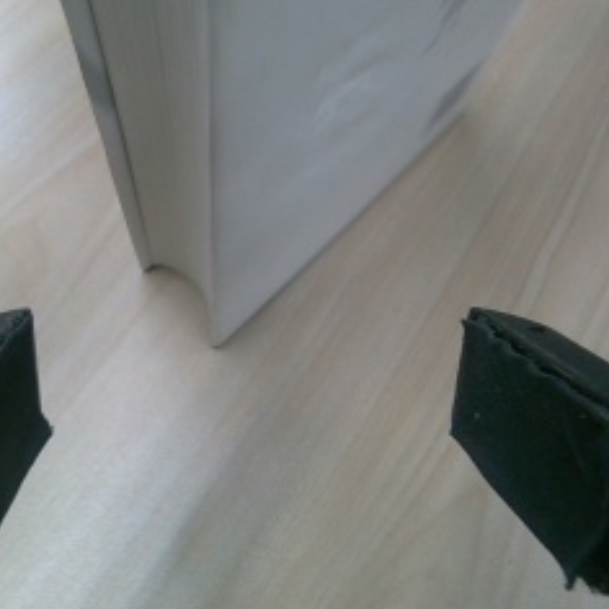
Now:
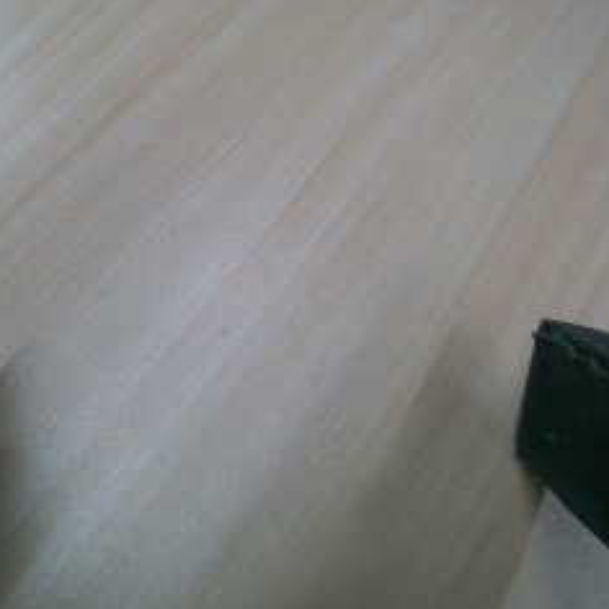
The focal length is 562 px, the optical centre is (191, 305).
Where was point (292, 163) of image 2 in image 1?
[284, 300]
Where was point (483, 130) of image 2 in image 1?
[409, 269]
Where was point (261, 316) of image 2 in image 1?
[265, 404]
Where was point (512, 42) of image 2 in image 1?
[434, 198]
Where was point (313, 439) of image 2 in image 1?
[295, 479]
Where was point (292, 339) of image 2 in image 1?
[284, 418]
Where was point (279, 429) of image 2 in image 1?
[276, 473]
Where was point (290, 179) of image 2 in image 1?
[282, 311]
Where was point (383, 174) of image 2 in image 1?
[342, 305]
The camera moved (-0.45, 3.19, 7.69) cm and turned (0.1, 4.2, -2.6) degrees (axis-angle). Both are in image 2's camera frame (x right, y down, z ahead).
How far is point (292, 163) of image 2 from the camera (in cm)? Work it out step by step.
Same point in image 1: (284, 300)
Lens distortion: small
Corrected for the turn = (284, 300) rotated by (-0.1, -4.2, 2.6) degrees = (242, 304)
Parallax in y = 304 − 163 = 141 px
Pixels from centre = 304 − 305 = -1 px
Depth = (focal length × move down − pixels from centre × move ahead) / parallax = (562 × 3.19 − (-1) × 7.69) / 141 = (1792.78 − (-7.69)) / 141 = 1800.47 / 141 = 12.8 cm
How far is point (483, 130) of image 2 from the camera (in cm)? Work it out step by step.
Same point in image 1: (409, 269)
Lens distortion: small
Corrected for the turn = (409, 269) rotated by (-0.1, -4.2, 2.6) degrees = (364, 280)
Parallax in y = 280 − 130 = 150 px
Pixels from centre = 280 − 305 = -25 px
Depth = (focal length × move down − pixels from centre × move ahead) / parallax = (562 × 3.19 − (-25) × 7.69) / 150 = (1792.78 − (-192.25)) / 150 = 1985.03 / 150 = 13.2 cm
